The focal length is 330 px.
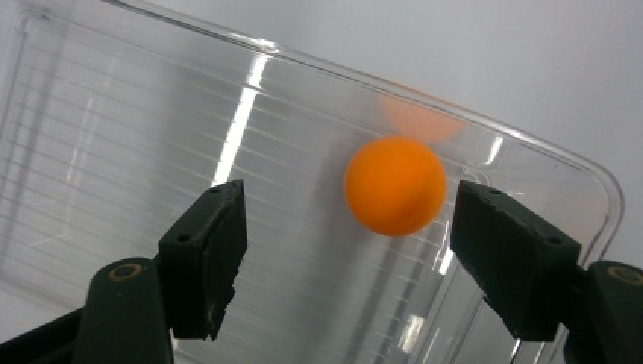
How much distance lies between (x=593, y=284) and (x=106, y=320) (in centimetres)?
8.6

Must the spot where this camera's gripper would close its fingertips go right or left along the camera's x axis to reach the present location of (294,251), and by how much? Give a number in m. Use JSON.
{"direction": "left", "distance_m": 0.023}

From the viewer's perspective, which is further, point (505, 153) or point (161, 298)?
point (505, 153)

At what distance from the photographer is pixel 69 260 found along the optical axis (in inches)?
7.28

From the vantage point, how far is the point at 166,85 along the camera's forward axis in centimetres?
16.9

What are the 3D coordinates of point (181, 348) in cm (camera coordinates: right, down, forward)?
(-7.8, 9.3, 18.3)

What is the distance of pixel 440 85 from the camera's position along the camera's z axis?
0.516 ft

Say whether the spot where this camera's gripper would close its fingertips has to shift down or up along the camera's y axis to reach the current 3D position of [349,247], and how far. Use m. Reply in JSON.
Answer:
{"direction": "down", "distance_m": 0.026}

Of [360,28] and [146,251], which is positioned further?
[146,251]

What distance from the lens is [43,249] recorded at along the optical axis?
18.6 cm

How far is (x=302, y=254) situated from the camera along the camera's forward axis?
17.0 centimetres

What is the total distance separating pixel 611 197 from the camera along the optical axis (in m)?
0.154

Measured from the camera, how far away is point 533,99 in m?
0.153

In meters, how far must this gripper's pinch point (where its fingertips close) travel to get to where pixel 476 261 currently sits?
0.043

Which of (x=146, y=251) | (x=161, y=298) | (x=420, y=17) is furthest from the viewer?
(x=146, y=251)

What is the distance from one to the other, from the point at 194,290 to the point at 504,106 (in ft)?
0.505

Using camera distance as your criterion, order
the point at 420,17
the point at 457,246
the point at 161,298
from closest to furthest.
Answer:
the point at 161,298 → the point at 457,246 → the point at 420,17

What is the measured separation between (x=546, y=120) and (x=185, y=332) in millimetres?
170

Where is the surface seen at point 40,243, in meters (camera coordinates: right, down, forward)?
(-0.160, 0.035, 0.186)

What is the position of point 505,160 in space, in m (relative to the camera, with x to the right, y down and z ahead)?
(0.088, -0.011, 0.157)

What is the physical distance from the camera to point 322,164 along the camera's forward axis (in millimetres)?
165

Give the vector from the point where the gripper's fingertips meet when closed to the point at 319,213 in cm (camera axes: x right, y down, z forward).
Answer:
(-1.1, 0.8, 5.4)

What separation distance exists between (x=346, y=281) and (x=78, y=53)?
185 mm

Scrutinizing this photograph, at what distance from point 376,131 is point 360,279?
0.076 m

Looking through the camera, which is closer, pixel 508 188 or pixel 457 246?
pixel 457 246

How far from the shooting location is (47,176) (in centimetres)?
18.1

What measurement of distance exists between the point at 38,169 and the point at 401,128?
7.79 inches
